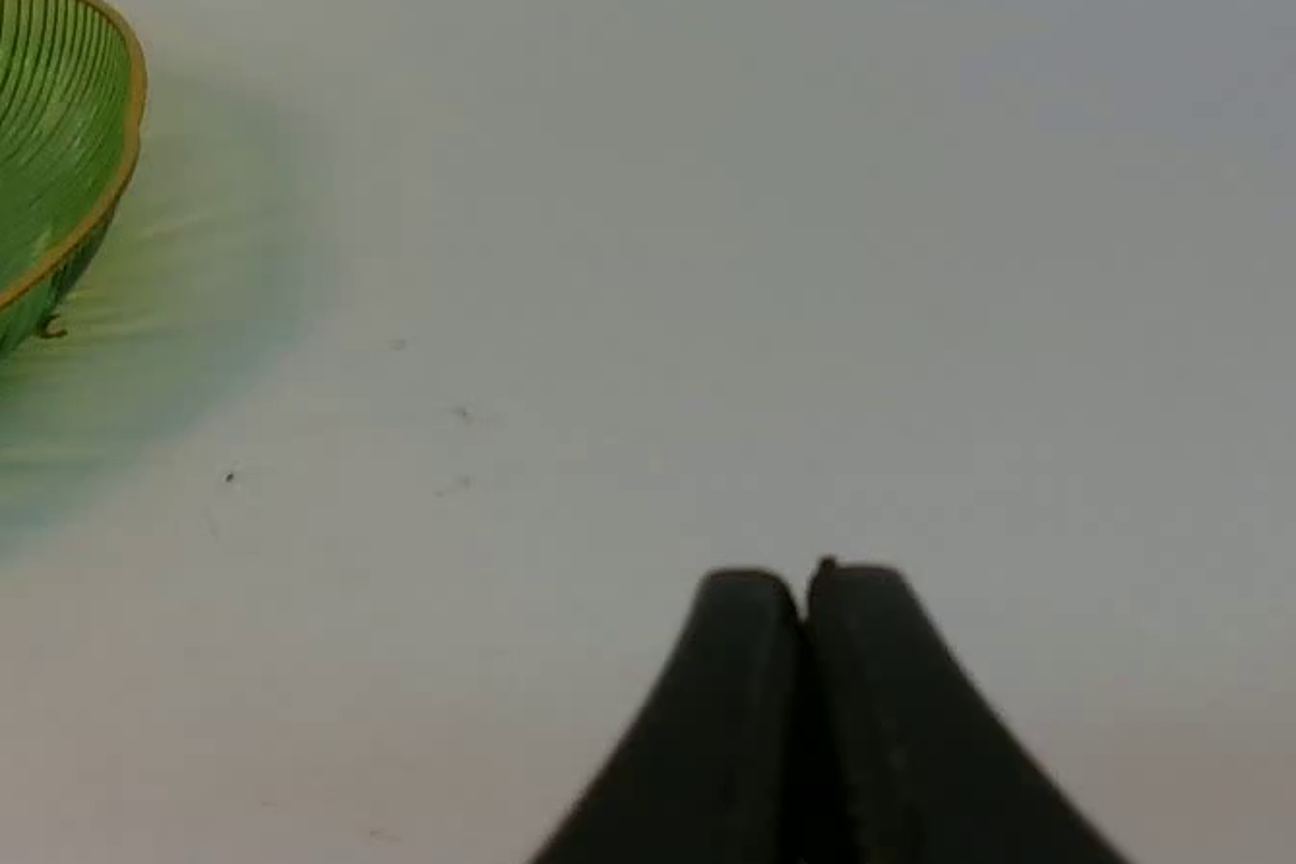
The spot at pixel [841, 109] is 0.0 centimeters above the work surface.
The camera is 24.5 centimeters above the work surface.
